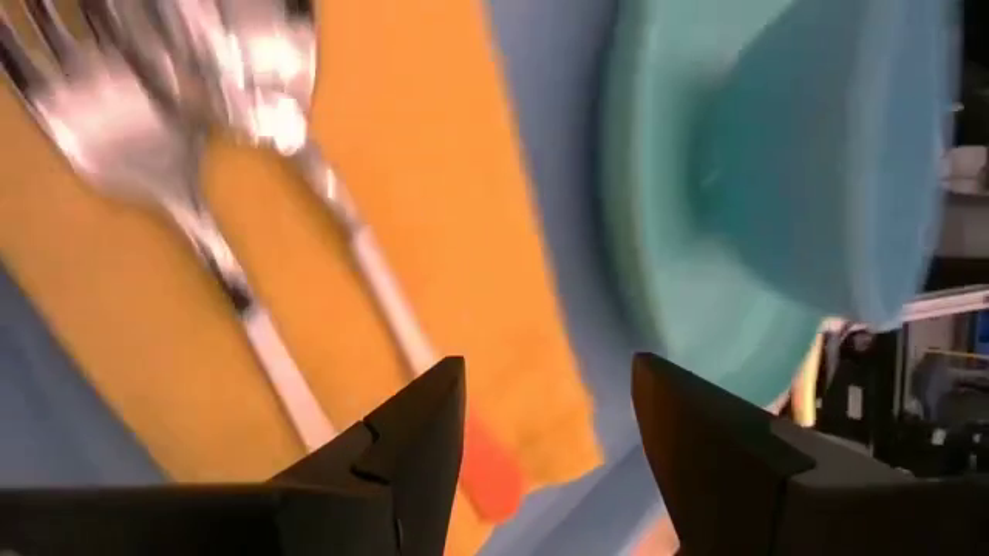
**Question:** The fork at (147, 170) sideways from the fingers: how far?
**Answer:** Left: 8.1 cm

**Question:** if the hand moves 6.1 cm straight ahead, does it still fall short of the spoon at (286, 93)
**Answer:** Nope

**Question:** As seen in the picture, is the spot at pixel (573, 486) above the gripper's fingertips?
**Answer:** Nope

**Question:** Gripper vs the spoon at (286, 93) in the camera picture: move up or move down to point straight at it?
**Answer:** Up

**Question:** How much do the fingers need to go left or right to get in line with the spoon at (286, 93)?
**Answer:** Left: 5.9 cm

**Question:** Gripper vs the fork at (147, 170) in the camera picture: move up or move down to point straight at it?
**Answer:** Up

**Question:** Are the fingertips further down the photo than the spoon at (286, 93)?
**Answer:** Yep

